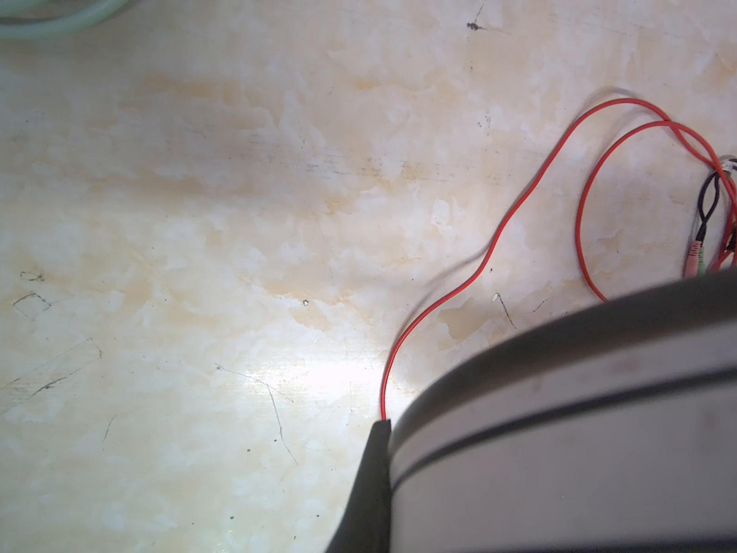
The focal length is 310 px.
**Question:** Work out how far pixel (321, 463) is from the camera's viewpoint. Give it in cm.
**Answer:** I'd estimate 23.6 centimeters.

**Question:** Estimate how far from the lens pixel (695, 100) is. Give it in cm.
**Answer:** Pixel (695, 100) sits about 23.6 centimeters away.

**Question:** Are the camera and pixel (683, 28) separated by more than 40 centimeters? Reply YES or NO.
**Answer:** NO

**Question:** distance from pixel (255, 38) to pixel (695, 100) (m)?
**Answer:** About 0.353 meters.

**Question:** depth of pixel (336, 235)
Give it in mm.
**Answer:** The depth is 207 millimeters.

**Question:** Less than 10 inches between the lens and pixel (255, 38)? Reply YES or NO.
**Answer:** YES

